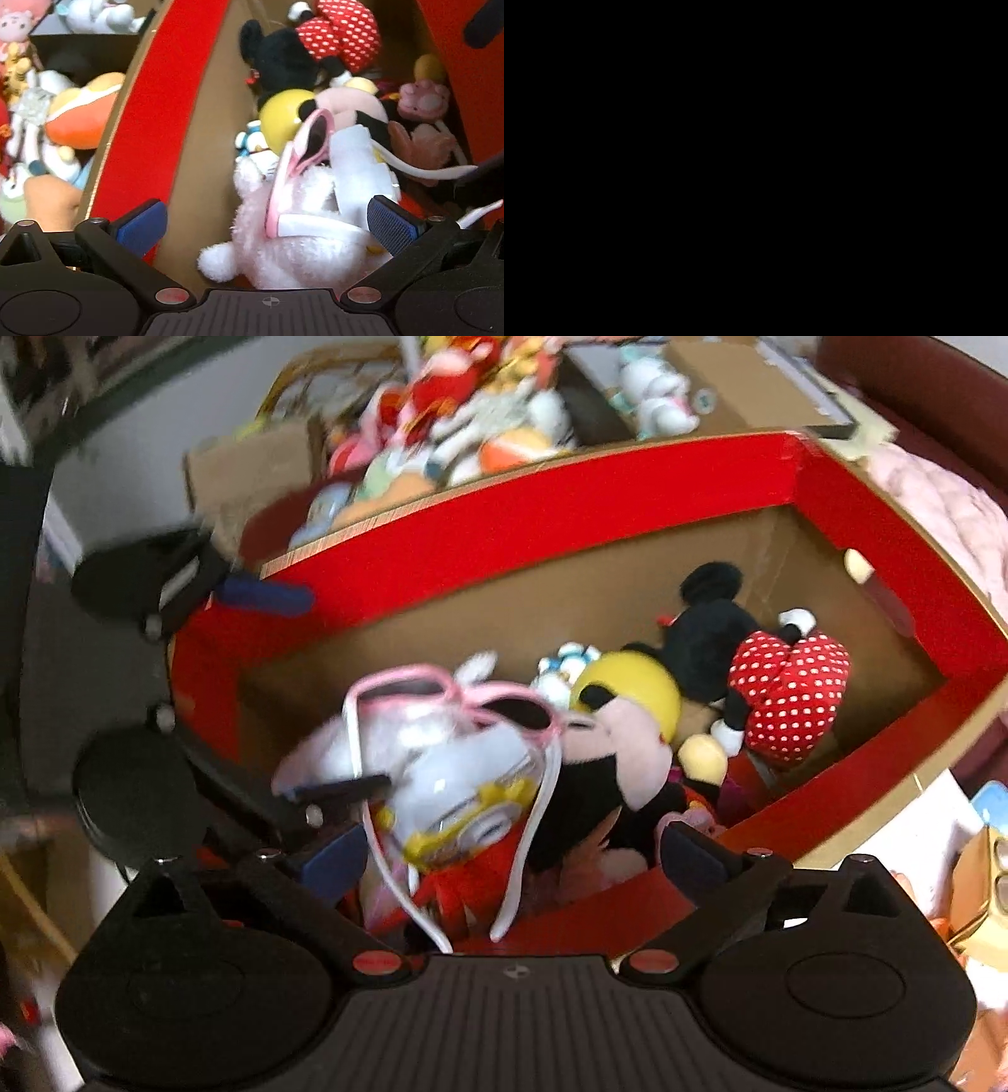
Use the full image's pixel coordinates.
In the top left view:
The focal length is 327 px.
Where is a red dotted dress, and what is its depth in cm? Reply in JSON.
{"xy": [338, 36], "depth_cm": 41.5}
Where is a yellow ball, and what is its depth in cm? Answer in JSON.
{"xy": [283, 114], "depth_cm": 39.0}
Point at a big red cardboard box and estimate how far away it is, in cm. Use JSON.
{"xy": [185, 44], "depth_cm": 30.5}
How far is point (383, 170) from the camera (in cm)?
19.3
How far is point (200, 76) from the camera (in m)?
0.32
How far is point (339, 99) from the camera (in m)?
0.31
